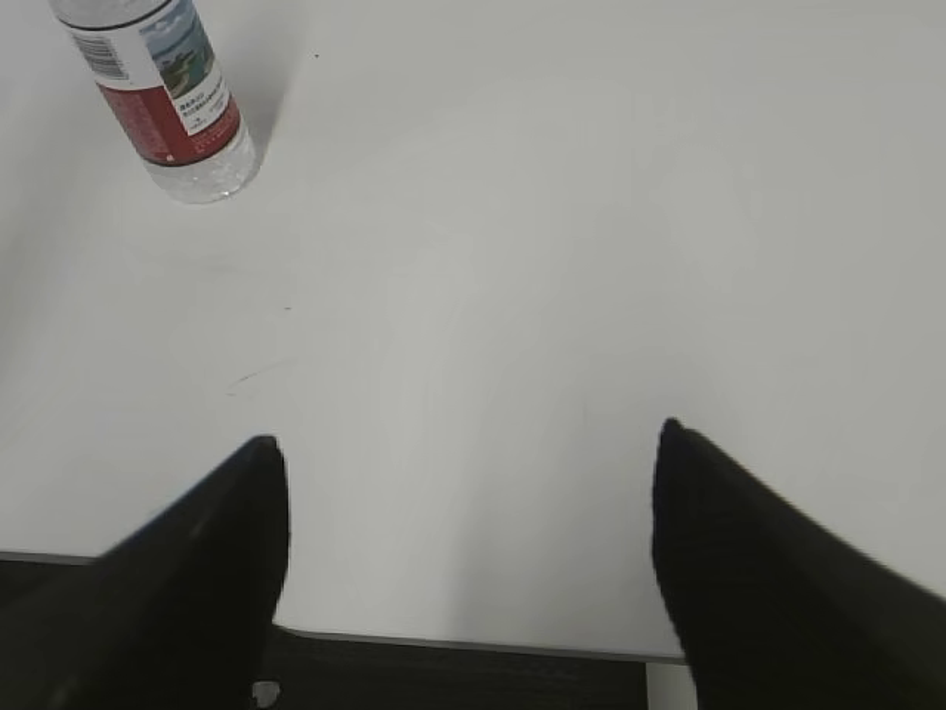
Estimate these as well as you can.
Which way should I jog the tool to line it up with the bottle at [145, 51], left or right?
Left.
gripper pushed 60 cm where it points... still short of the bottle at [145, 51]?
No.
